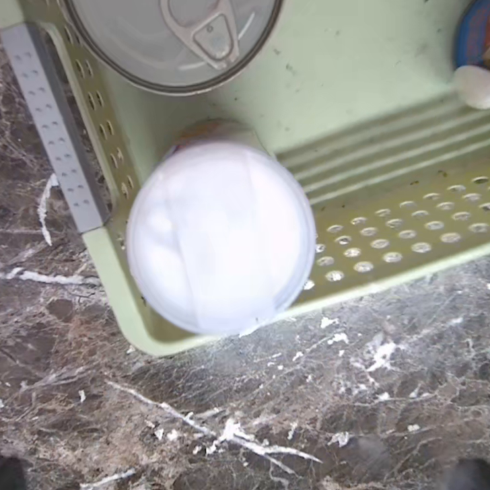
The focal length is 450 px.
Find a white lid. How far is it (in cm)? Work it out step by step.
Position in the image: (221, 235)
Edge pixels: (180, 326), (262, 152)
Span in the image = √((262 − 180)² + (326 − 152)²) = 192 px
Actual span ≈ 6.5 cm
Distance = focal length × actual span ÷ span in the image = 450 × 6.5 ÷ 192 = 15.2 cm
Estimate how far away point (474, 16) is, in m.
0.242
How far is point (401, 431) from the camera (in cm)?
34.1
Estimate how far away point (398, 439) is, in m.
0.343
